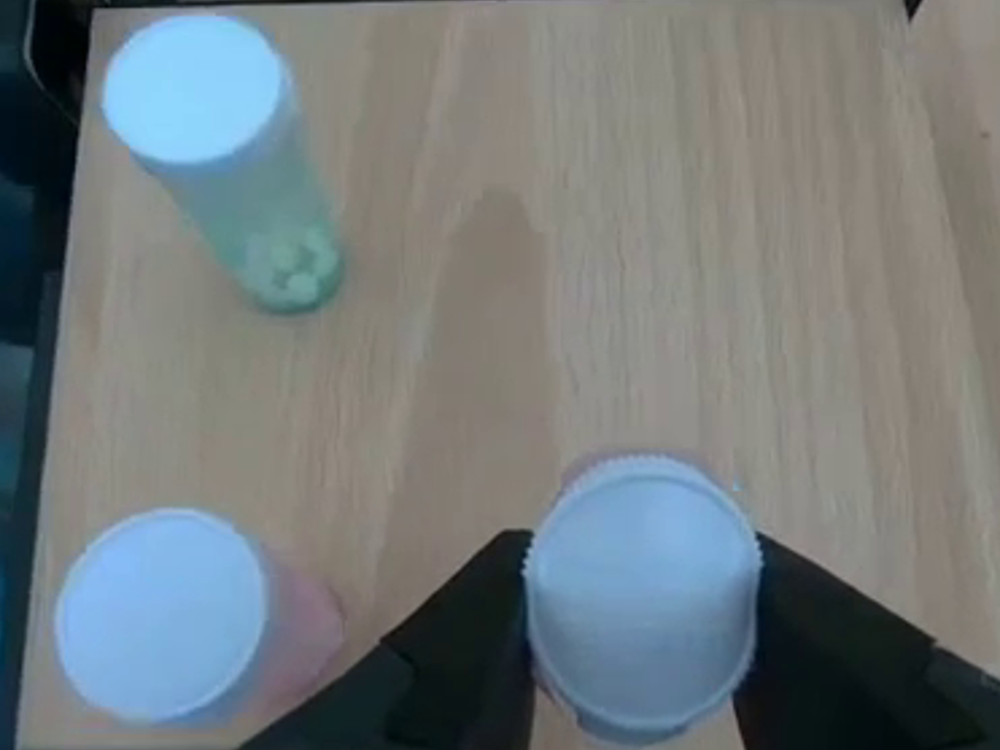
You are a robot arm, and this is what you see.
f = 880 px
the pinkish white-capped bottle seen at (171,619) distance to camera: 109mm
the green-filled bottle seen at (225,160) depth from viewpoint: 128mm
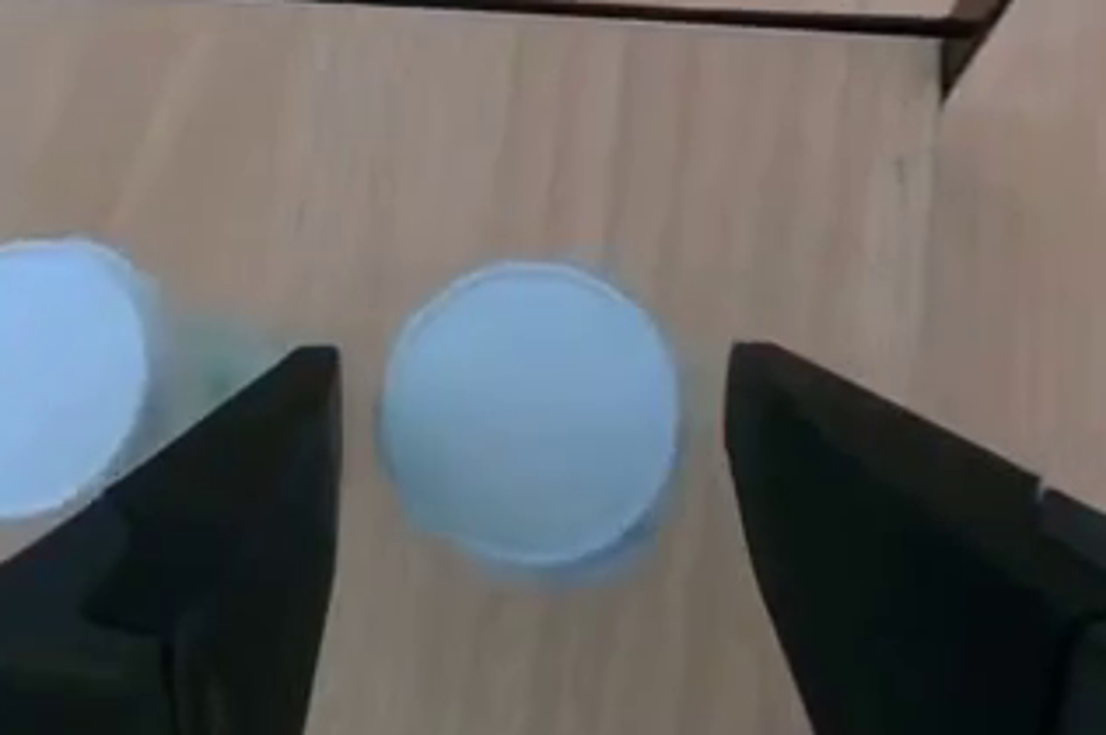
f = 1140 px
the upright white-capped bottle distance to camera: 95mm
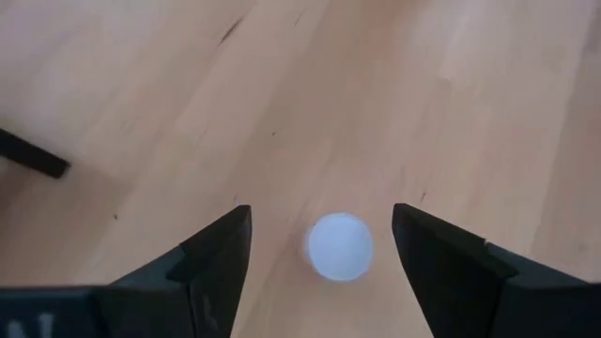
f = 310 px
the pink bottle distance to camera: 121mm
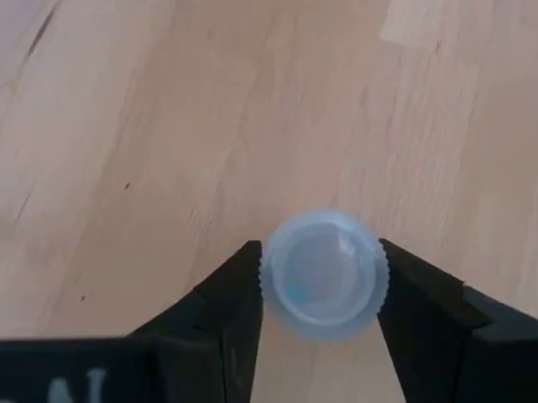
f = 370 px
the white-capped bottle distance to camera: 89mm
